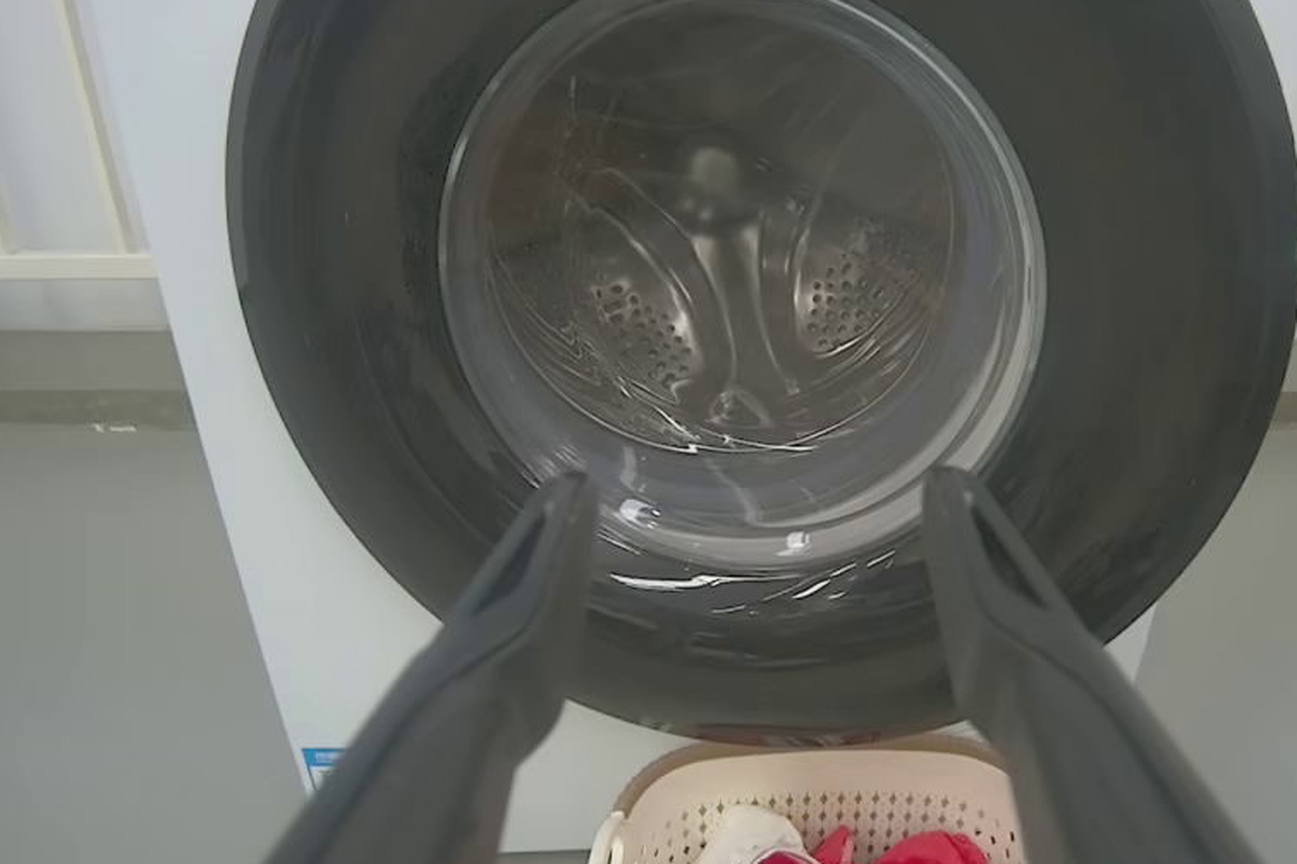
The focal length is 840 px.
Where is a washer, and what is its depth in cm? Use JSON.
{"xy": [700, 66], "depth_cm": 41.2}
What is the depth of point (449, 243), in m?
0.433
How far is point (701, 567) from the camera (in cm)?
48.1
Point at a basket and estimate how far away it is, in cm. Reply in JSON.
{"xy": [930, 784], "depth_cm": 55.9}
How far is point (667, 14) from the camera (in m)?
0.391
